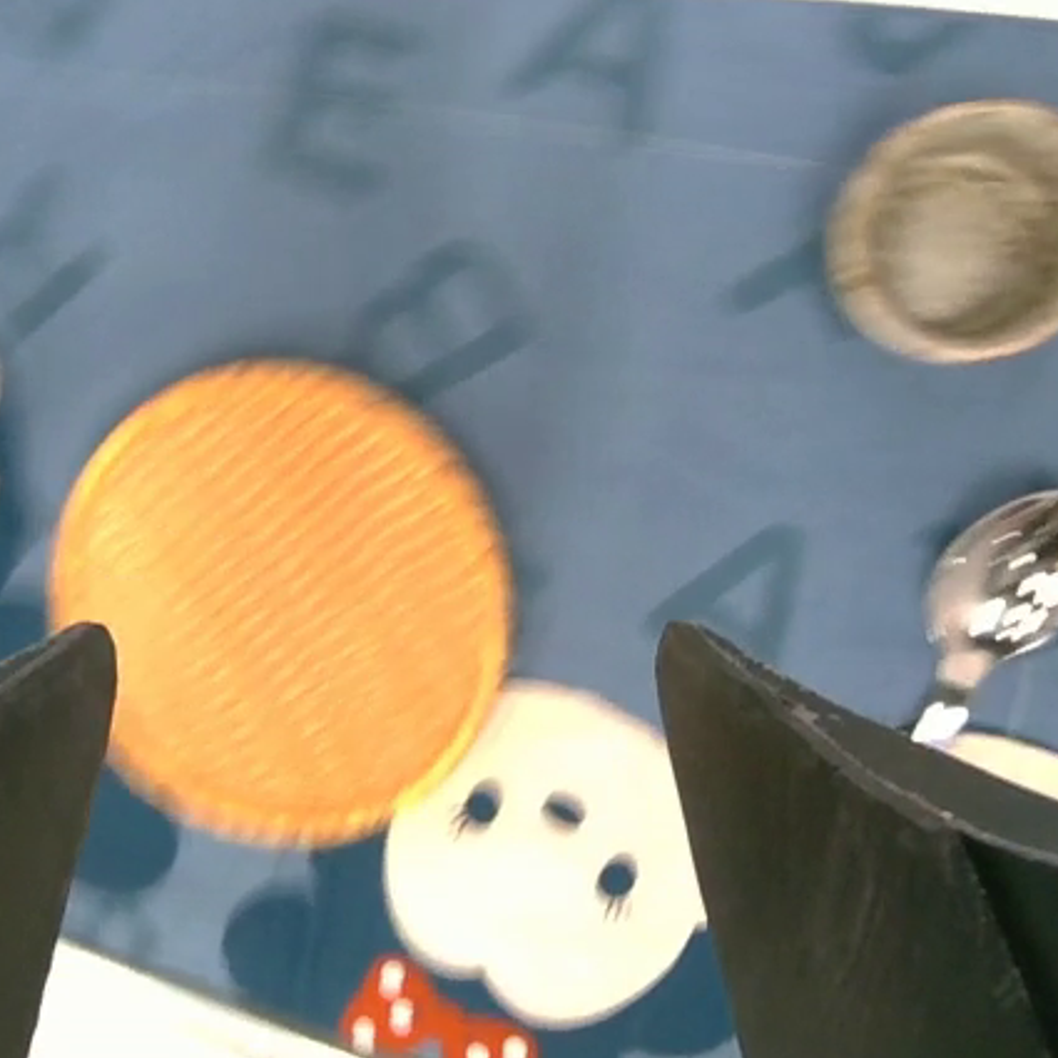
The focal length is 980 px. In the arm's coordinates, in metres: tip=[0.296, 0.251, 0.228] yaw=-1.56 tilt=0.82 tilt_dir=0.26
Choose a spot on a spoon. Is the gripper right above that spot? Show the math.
Spoon: at (1014, 581)
Where the gripper would land: (535, 517)
Offset right in the image ≈ 0.153 m
Offset up in the image ≈ -0.014 m
Image right, in the arm's axes = (cos(yaw), sin(yaw)) = (cos(-1.56), sin(-1.56)) = (0.011, -1.000)
Image up, in the arm's axes = (-sin(yaw), cos(yaw)) = (1.000, 0.011)
Move = offset right * image right + offset up * image up = 0.153 * (0.011, -1.000) + (-0.014) * (1.000, 0.011) = (-0.012, -0.153) m
New position = tip + move = (0.296, 0.251) + (-0.012, -0.153) = (0.284, 0.098) m
Length of the move = sqrt((-0.012)^2 + (-0.153)^2) = 0.153 m
Lined up (within 0.02 m)? 0.153 >= 0.02, so no
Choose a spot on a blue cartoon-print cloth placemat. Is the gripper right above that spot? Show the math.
Blue cartoon-print cloth placemat: at (526, 200)
Where the gripper would land: (535, 517)
Offset right in the image ≈ -0.005 m
Offset up in the image ≈ 0.111 m
Image right, in the arm's axes = (cos(yaw), sin(yaw)) = (cos(-1.56), sin(-1.56)) = (0.011, -1.000)
Image up, in the arm's axes = (-sin(yaw), cos(yaw)) = (1.000, 0.011)
Move = offset right * image right + offset up * image up = -0.005 * (0.011, -1.000) + 0.111 * (1.000, 0.011) = (0.111, 0.006) m
New position = tip + move = (0.296, 0.251) + (0.111, 0.006) = (0.407, 0.257) m
Length of the move = sqrt(0.111^2 + 0.006^2) = 0.111 m
Lined up (within 0.02 m)? 0.111 >= 0.02, so no
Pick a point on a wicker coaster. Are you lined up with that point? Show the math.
Wicker coaster: at (285, 548)
Where the gripper would land: (535, 517)
Offset right in the image ≈ -0.095 m
Offset up in the image ≈ -0.015 m
Image right, in the arm's axes = (cos(yaw), sin(yaw)) = (cos(-1.56), sin(-1.56)) = (0.011, -1.000)
Image up, in the arm's axes = (-sin(yaw), cos(yaw)) = (1.000, 0.011)
Move = offset right * image right + offset up * image up = -0.095 * (0.011, -1.000) + (-0.015) * (1.000, 0.011) = (-0.016, 0.095) m
New position = tip + move = (0.296, 0.251) + (-0.016, 0.095) = (0.280, 0.346) m
Length of the move = sqrt((-0.016)^2 + 0.095^2) = 0.096 m
Lined up (within 0.02 m)? 0.096 >= 0.02, so no
